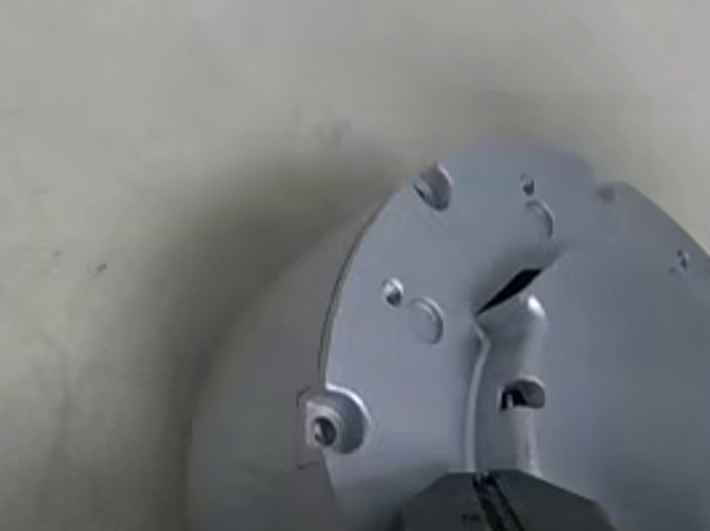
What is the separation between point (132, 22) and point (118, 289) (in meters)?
0.043

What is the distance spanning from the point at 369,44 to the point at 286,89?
25 mm

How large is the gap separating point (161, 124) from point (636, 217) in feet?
0.221

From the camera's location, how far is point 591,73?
23.6 cm

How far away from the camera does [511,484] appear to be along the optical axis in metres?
0.096

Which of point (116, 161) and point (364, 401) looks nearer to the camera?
point (364, 401)

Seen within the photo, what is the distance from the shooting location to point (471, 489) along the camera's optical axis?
9.6cm

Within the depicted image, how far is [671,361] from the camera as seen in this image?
0.440ft

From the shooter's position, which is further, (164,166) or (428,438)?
(164,166)

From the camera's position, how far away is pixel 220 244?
0.151 metres

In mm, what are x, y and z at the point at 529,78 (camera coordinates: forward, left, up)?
(220, -35, 37)

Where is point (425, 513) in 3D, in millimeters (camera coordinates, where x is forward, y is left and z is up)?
(87, -6, -21)

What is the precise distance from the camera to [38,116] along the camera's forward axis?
5.53 inches

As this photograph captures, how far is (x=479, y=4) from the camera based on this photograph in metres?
0.219

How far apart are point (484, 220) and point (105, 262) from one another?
0.049 m

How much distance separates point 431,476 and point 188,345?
0.047 metres

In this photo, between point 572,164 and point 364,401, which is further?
point 572,164

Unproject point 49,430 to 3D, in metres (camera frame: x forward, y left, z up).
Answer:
(0.123, 0.036, -0.019)

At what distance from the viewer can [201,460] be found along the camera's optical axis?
120 millimetres

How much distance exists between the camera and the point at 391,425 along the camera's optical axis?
105 mm

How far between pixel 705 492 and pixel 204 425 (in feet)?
0.202
